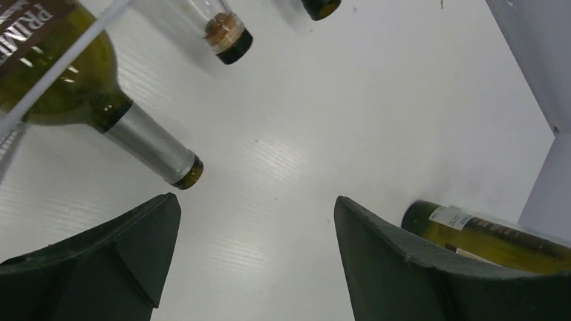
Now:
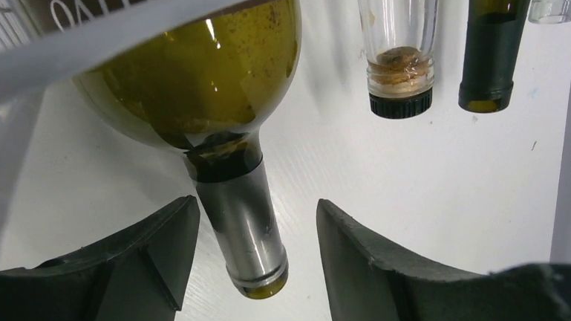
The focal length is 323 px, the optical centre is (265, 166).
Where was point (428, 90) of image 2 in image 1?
[242, 33]
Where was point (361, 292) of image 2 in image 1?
on the gripper
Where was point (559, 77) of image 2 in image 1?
out of view
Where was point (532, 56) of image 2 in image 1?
out of view
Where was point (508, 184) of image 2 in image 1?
[435, 48]
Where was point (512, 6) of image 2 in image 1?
out of view
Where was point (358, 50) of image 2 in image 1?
hidden
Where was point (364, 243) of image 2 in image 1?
on the gripper
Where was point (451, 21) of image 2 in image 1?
out of view
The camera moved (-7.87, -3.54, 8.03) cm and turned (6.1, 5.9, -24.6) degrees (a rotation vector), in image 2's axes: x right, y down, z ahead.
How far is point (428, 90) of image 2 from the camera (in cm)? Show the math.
Match in image 1: (242, 33)
Lens distortion: small
Without the rotation = (242, 33) rotated by (-6.1, -5.9, 24.6) degrees = (259, 66)
Disparity in x = 259 - 428 = -169 px
Pixels from centre = 259 - 265 = -6 px
Depth = (focal length · move right - pixels from centre · move ahead) / disparity = (323 · (-7.87) - (-6) · 8.03) / (-169) = (-2542.01 - (-48.18)) / (-169) = -2493.83 / (-169) = 14.8 cm
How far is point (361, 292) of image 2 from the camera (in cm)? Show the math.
Match in image 1: it moves with the camera, so can't triangulate
Depth ≈ 7.7 cm
